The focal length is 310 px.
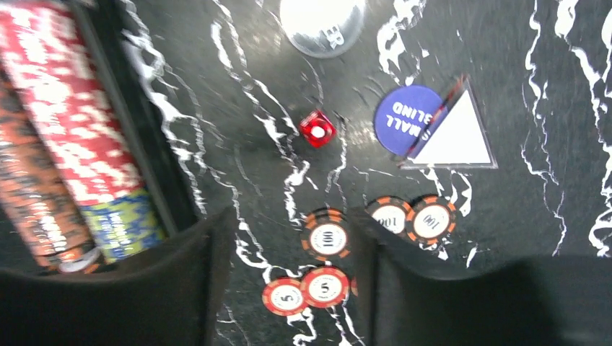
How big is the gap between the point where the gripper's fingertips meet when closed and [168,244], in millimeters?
64

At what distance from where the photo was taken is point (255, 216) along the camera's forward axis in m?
0.237

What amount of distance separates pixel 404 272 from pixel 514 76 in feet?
0.633

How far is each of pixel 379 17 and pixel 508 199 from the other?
0.162 metres

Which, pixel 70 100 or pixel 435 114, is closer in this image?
pixel 70 100

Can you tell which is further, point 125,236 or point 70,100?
point 125,236

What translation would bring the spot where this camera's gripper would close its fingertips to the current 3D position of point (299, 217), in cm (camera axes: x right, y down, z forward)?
(0.3, 1.3, 8.8)

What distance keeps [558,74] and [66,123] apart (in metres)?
0.294

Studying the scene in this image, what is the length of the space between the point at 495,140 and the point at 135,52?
24.5 cm

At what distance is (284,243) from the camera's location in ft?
0.805

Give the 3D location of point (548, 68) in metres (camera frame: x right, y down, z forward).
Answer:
(0.156, -0.069, 0.199)

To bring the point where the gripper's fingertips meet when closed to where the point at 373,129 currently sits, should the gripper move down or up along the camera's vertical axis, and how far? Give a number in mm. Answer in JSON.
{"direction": "up", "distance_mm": 49}

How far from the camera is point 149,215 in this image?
19.6 cm

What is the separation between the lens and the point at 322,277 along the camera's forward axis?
253 mm

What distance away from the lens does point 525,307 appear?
3.6 cm

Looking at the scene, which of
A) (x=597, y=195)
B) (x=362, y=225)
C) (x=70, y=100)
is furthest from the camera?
(x=597, y=195)

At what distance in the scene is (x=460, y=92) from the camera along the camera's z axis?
0.647 ft

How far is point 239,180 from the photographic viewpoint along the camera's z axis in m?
0.226

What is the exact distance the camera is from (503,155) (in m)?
0.220

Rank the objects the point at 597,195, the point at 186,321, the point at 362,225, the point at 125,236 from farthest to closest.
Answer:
the point at 597,195 > the point at 125,236 > the point at 362,225 > the point at 186,321

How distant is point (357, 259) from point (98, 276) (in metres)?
0.082

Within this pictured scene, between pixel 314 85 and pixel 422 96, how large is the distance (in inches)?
2.77

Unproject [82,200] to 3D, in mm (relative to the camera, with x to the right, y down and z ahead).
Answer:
(-130, 14, 179)

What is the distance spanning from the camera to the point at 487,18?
0.617 ft

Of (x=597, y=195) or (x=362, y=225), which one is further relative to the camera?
(x=597, y=195)

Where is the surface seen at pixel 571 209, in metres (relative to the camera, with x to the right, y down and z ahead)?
(0.202, 0.025, 0.236)

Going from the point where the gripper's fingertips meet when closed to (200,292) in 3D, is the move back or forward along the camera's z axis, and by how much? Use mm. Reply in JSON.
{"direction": "back", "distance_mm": 52}
